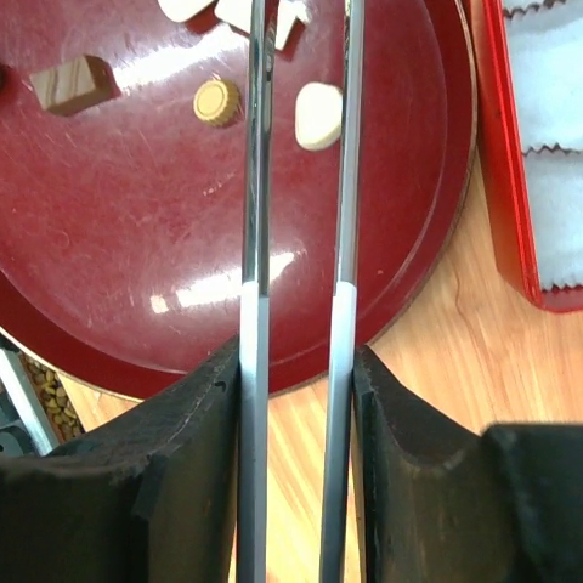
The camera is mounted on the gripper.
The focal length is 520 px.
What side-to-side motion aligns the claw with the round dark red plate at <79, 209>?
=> 5.2 in to the left.
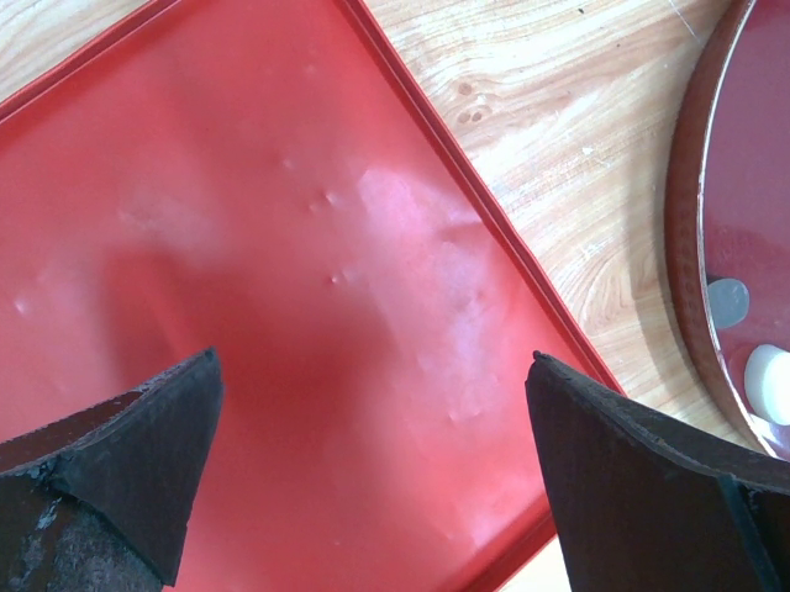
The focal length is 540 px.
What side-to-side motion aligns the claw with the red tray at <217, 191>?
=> 2.2 in to the left.
